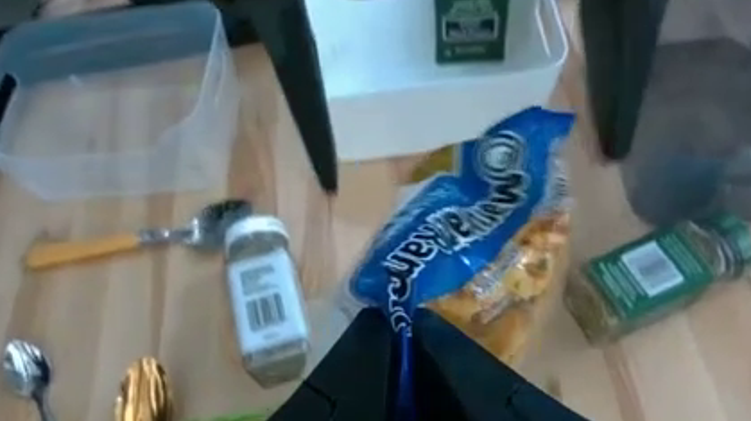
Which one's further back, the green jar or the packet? It's the green jar.
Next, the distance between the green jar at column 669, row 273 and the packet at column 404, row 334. About 30.0 centimetres apart.
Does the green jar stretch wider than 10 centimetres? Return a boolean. False
